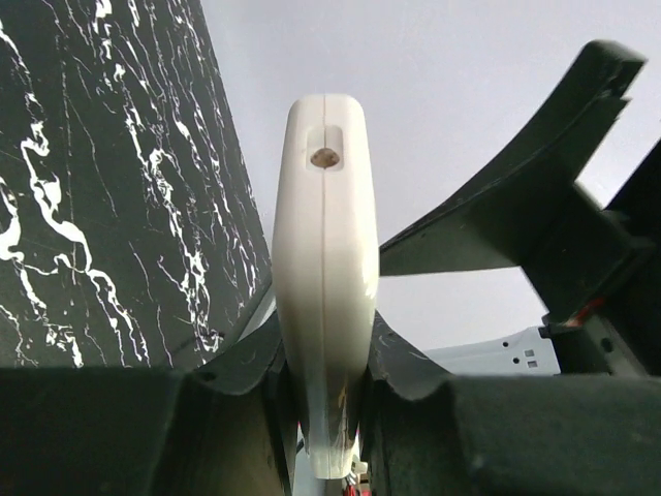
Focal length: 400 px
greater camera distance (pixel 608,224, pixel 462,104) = pixel 462,104
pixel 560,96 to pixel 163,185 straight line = 343 mm
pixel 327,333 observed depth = 66 mm
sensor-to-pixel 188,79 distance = 484 mm
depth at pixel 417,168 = 680 mm
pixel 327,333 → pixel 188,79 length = 505 mm
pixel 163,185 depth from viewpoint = 387 mm
